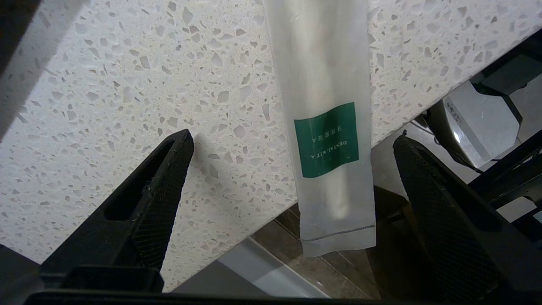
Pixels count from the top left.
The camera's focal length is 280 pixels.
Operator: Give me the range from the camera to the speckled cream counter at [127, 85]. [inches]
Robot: Approx. 4.8 inches.
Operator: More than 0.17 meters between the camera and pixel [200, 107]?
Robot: No.
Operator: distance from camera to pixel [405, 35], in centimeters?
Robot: Approx. 10.7 centimeters.
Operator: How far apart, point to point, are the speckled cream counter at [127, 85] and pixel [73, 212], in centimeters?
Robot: Approx. 8.7 centimeters.
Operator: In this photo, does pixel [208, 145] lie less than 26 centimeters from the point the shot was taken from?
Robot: Yes.
